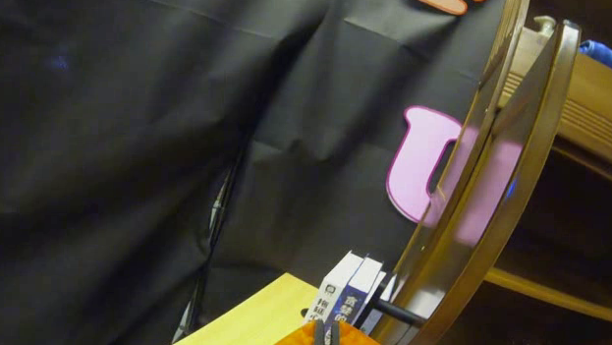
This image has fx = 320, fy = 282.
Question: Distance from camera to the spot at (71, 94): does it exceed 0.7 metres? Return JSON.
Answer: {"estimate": false}

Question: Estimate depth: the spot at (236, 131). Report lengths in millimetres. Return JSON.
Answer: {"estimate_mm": 581}

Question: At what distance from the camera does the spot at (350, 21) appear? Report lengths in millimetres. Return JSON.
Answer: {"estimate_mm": 638}

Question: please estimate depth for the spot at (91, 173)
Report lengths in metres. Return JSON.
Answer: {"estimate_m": 0.384}

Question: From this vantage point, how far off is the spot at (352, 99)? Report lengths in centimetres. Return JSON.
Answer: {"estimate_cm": 67.5}

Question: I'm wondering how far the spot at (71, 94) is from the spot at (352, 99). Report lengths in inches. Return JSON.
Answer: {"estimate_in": 21.7}

